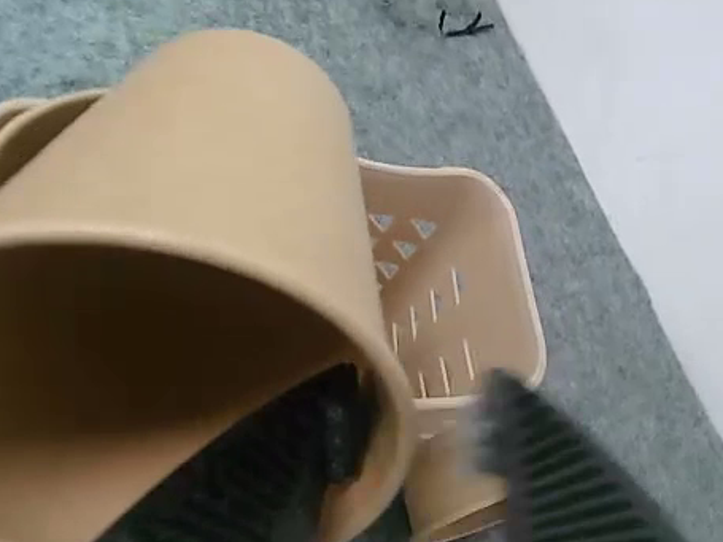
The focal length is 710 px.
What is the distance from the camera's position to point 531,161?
1.488 ft

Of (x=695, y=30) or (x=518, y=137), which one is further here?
(x=518, y=137)

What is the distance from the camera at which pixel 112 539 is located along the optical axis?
0.285 ft

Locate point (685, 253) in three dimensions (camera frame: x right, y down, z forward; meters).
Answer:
(0.191, -0.010, 0.409)

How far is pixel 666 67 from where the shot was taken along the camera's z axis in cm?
39.7

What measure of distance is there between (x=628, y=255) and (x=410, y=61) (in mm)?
184

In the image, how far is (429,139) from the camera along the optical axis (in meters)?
0.428

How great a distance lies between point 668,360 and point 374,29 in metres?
0.273

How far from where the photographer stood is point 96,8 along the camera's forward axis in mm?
381

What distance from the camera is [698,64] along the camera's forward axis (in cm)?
38.0

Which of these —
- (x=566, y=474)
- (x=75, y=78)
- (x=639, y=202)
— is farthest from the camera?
(x=639, y=202)

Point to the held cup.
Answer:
(169,229)

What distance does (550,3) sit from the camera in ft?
1.488

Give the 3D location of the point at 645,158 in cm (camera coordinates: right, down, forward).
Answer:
(17.1, -6.8, 41.9)

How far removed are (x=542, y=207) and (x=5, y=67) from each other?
300 millimetres

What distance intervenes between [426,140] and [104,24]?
184 mm

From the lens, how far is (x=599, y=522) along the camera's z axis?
89 mm

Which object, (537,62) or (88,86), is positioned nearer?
(88,86)
